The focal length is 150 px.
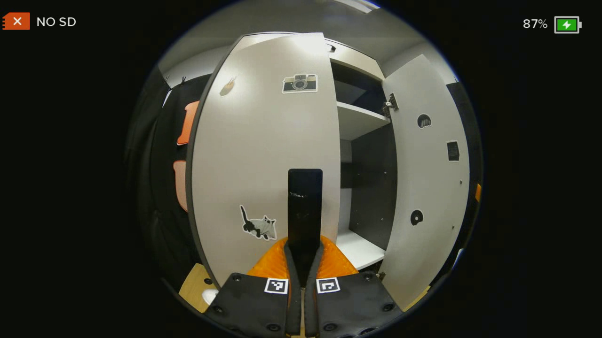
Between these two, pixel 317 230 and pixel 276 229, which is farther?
pixel 276 229

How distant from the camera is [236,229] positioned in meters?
0.181

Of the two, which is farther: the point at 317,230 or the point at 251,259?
the point at 251,259

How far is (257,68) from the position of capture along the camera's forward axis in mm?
194

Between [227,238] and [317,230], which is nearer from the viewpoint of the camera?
[317,230]

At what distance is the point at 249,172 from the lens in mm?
186

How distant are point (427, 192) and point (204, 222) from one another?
0.394m

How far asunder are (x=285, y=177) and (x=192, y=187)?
14.0 centimetres

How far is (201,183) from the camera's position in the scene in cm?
17.9

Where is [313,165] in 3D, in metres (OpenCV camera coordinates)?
(0.016, -0.008, 0.189)

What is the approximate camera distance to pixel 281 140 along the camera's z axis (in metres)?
0.192

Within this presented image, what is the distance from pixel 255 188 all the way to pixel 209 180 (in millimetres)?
70

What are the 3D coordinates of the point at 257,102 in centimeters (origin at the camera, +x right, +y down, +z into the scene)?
(-6.2, -11.5, 19.2)

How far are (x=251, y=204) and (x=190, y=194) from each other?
10.0 cm

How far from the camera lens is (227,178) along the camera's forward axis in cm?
18.4

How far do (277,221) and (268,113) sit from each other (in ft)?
0.547

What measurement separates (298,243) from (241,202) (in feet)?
0.350

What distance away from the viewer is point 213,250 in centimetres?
17.7

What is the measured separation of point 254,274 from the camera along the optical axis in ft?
0.238

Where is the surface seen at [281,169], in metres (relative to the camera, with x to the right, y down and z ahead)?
(-0.024, -0.002, 0.189)

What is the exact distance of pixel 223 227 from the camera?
0.591ft
